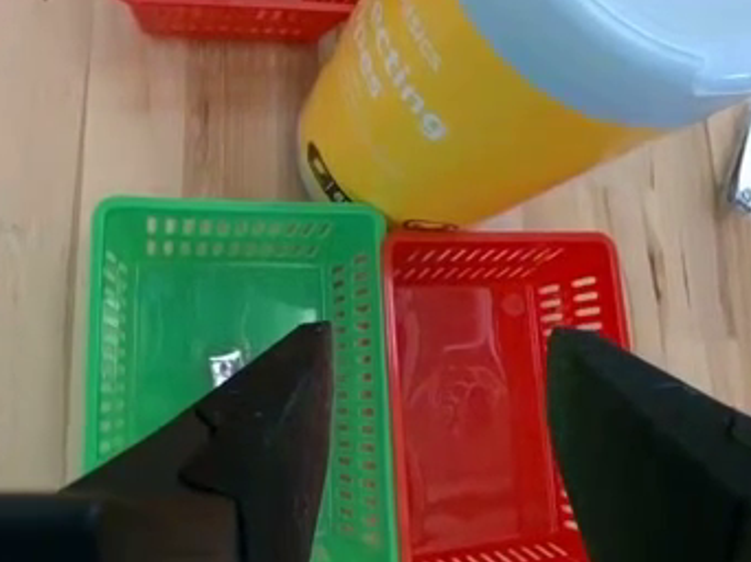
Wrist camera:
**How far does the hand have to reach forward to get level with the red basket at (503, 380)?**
About 8.3 in

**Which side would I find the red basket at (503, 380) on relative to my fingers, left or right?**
Right

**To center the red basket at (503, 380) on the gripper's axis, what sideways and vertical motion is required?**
2.2 in right, then 5.6 in down

